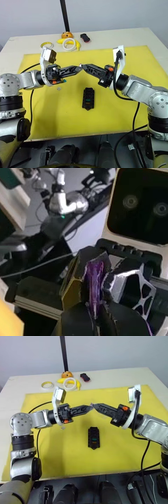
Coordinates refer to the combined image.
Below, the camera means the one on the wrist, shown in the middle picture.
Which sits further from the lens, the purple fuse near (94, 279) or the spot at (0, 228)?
That would be the spot at (0, 228).
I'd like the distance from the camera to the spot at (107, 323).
7.9 cm from the camera.
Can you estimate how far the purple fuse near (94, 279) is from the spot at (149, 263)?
Best guess: 9.3 cm.
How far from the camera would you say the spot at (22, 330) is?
Approximately 54.8 cm.
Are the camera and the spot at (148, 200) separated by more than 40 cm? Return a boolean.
False
